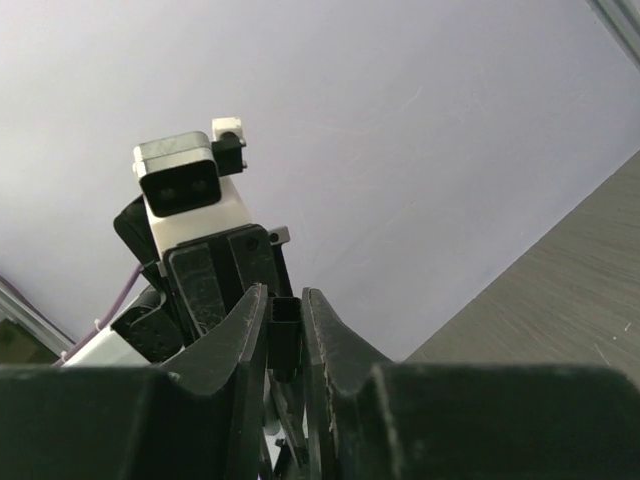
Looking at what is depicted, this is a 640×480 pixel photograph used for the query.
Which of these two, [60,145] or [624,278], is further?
[60,145]

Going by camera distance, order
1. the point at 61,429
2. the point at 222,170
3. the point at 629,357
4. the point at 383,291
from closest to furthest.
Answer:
the point at 61,429 → the point at 222,170 → the point at 629,357 → the point at 383,291

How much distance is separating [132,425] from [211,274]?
0.666ft

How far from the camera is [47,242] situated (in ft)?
2.294

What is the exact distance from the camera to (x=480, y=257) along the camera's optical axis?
76.3 centimetres

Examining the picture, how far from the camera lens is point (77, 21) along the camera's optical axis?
2.069 ft

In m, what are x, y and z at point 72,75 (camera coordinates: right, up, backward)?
(-0.385, 0.256, -0.647)

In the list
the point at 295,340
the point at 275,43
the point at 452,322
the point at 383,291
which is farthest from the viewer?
the point at 383,291

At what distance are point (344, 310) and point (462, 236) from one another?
0.238m

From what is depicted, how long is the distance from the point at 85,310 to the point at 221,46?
1.640 ft

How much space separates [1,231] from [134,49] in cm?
37.7

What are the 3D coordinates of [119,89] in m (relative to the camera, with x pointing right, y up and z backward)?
(-0.314, 0.236, -0.657)

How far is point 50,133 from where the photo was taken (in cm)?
66.3

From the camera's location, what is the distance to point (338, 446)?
5.5 centimetres

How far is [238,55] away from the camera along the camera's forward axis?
2.173 ft

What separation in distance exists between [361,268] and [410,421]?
2.371ft

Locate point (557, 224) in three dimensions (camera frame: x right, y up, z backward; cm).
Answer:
(37.0, 2.4, -69.8)

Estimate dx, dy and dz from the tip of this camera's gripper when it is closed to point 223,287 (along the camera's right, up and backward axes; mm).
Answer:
(-40, -6, -83)

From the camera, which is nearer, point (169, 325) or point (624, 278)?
point (169, 325)

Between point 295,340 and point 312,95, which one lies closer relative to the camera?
point 295,340

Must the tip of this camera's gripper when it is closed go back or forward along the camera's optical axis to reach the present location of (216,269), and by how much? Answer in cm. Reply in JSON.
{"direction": "forward", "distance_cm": 8.4}

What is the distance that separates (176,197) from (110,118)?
0.523m

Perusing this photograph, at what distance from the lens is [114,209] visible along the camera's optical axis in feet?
2.283

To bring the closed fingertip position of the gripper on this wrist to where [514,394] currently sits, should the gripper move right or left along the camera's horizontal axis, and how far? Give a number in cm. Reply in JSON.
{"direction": "right", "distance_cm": 2.8}

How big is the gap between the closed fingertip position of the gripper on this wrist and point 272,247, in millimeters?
117

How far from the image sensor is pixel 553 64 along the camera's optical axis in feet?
2.312

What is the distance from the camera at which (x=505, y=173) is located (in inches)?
28.99
